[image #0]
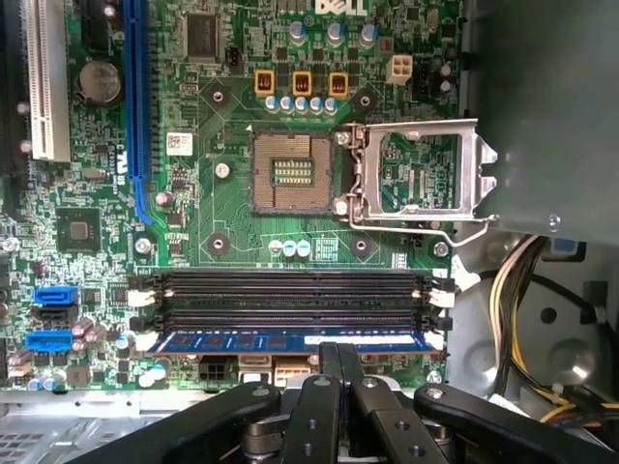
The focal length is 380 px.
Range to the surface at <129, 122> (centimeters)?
18.3cm.
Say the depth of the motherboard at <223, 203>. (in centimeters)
19.7cm.
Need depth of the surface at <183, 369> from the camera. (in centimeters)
20.5cm.
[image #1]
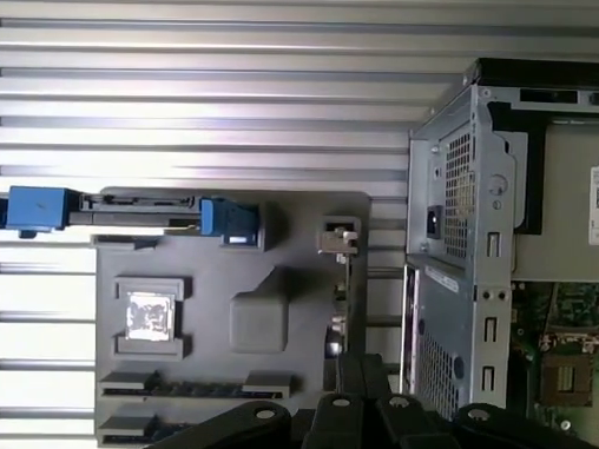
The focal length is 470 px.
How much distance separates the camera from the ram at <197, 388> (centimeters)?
36.8cm.
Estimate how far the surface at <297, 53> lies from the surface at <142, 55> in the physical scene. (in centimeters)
12.6cm.
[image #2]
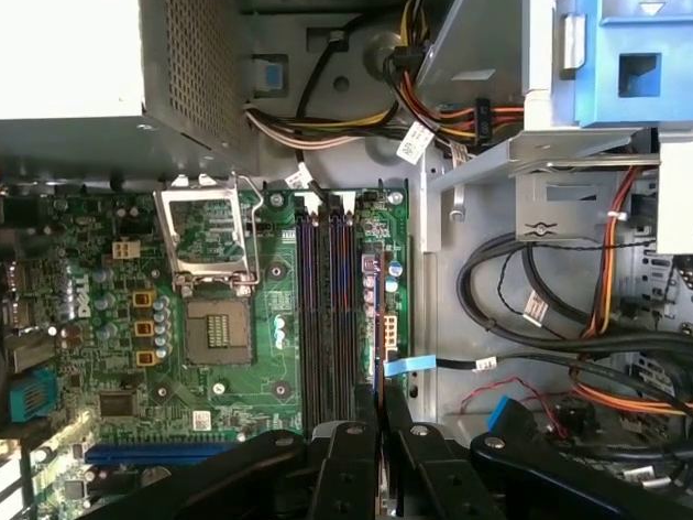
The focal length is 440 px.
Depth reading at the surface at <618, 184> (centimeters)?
22.1cm.
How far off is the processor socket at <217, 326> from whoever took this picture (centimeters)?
26.8cm.
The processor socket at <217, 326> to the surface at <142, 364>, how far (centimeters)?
5.0cm.
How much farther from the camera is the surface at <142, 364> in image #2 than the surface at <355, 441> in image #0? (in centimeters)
15.7cm.
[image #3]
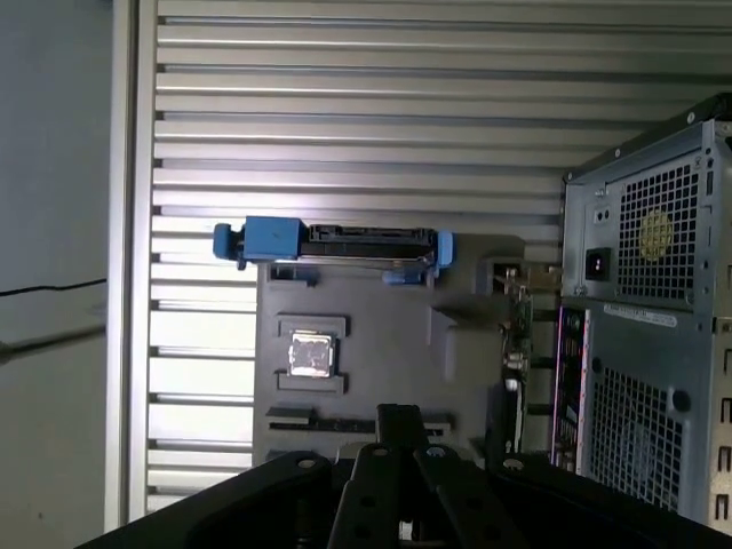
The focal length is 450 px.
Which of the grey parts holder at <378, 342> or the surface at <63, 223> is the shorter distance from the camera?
The grey parts holder at <378, 342>.
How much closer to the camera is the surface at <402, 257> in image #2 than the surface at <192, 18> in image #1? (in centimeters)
11.4cm.
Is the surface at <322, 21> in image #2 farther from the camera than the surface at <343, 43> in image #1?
No.
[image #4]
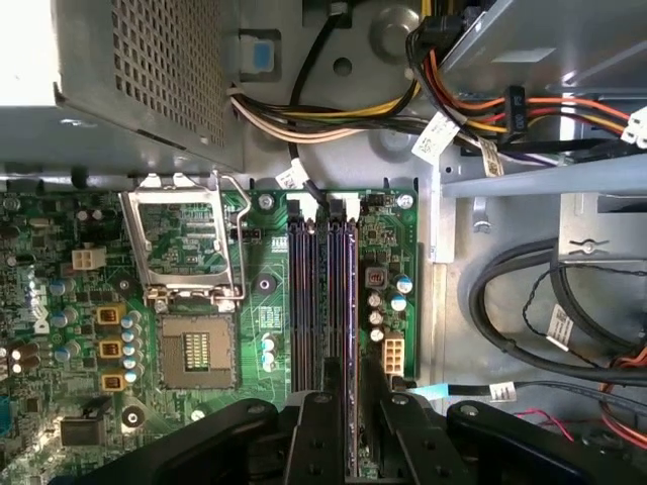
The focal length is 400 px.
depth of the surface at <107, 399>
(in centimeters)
21.7cm.
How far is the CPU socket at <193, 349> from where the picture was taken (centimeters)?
21.4cm.
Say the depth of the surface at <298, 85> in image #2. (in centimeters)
26.8cm.
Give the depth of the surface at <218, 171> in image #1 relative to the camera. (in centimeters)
38.1cm.
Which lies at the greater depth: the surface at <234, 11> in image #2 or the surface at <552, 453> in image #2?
The surface at <234, 11> in image #2.
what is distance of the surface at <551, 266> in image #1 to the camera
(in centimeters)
21.6cm.
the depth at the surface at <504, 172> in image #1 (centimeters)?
20.2cm.
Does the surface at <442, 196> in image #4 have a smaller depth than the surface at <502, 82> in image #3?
Yes.
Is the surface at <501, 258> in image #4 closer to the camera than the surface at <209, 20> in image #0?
No.
